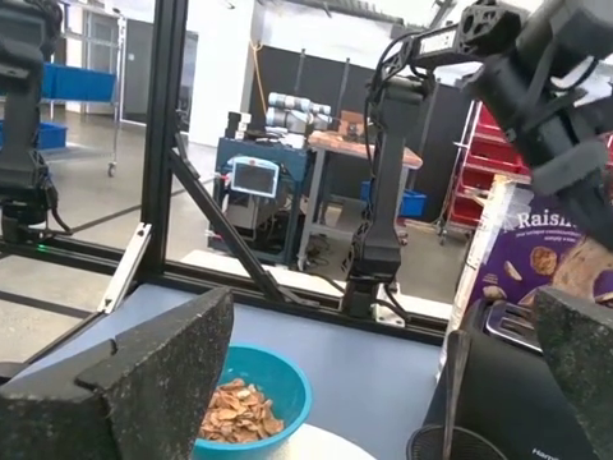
point (268, 229) behind point (501, 371) (depth) (m): 2.72
distance from camera to point (544, 46) (m): 0.32
sensor-to-point (129, 217) distance (m): 3.42
point (381, 307) minus point (487, 341) depth (m): 0.37
